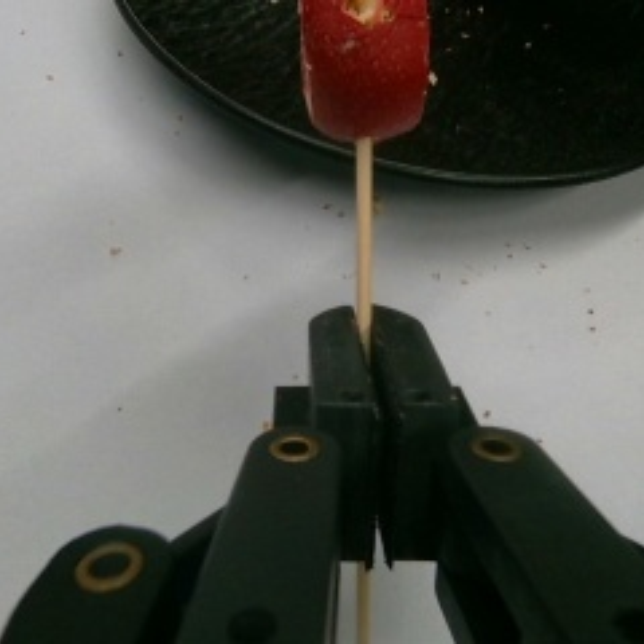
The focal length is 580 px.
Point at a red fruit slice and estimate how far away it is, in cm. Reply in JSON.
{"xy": [366, 38], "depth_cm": 8.1}
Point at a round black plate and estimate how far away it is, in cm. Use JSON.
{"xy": [575, 92], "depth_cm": 17.9}
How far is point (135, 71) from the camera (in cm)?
18.2
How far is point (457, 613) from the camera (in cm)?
7.1
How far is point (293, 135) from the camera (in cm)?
14.2
